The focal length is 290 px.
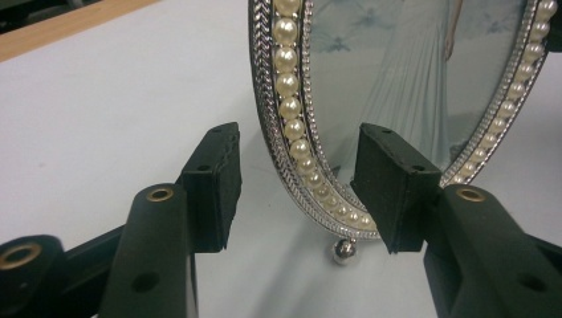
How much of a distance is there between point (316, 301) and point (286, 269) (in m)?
0.019

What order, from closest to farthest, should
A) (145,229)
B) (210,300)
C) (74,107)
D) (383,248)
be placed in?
(145,229), (210,300), (383,248), (74,107)

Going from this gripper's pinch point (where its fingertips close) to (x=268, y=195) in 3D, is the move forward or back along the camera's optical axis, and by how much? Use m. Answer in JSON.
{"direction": "forward", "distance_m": 0.059}

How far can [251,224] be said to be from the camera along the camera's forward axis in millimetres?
154

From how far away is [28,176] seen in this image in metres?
0.163

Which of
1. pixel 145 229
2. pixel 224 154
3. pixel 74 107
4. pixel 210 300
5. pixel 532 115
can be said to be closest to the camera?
pixel 145 229

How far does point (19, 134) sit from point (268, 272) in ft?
0.601

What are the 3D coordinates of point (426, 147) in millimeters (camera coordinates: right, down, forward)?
(69, -5, 136)

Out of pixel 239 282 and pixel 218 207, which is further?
pixel 239 282

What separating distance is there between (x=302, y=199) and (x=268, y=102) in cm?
3.4

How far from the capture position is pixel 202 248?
8.2 centimetres

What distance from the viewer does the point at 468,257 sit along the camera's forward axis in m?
0.056

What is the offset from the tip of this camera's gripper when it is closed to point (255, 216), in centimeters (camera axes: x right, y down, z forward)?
(-1.9, 3.6, 4.9)

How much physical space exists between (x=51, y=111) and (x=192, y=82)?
101mm

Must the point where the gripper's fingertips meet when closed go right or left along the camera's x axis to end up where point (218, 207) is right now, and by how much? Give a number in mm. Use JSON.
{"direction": "left", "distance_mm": 22}

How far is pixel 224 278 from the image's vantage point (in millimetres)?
134

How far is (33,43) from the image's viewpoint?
274mm

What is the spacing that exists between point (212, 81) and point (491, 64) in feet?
0.621

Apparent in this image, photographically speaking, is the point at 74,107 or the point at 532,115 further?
the point at 532,115

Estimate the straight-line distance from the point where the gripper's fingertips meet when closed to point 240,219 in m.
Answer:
0.066

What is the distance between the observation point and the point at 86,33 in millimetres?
279

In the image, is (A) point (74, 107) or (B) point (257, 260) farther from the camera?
(A) point (74, 107)

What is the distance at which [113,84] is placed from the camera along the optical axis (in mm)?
227

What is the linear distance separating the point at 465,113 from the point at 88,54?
294mm

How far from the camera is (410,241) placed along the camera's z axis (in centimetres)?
7.9

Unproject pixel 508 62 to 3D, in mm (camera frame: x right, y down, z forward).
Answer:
(104, -44, 131)

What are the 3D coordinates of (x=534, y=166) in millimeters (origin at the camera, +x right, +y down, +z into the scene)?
(175, 5, 197)
